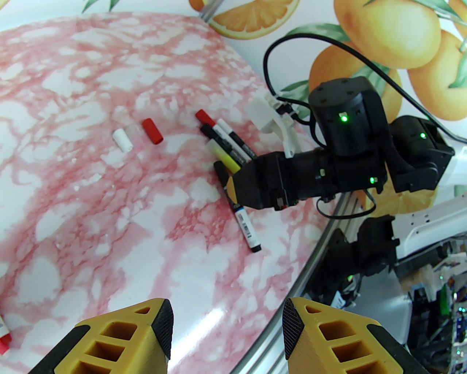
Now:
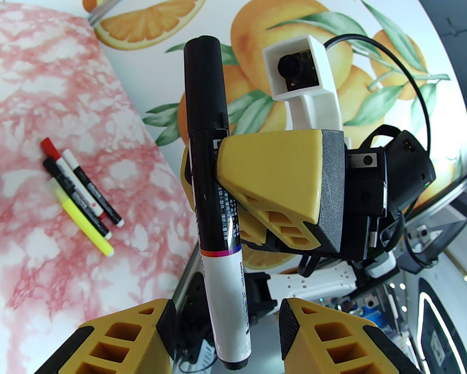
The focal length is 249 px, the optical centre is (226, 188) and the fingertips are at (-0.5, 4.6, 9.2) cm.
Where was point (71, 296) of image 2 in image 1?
[228, 233]
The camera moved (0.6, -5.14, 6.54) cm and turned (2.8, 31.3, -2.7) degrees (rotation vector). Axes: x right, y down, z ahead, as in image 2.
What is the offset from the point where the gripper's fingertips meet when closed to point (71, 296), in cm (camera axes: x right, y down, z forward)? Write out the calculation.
Match in image 1: (228, 233)
Lens distortion: too large to triangulate
Estimated depth ~ 21.9 cm
Right of the camera ~ -18.0 cm
Down from the camera ~ 12.5 cm
From the fingertips = (right, down, depth) - fingertips = (-18.0, 12.5, 21.9) - (-0.5, 4.6, 9.2) = (-17.5, 7.9, 12.7) cm
Between the fingers? no
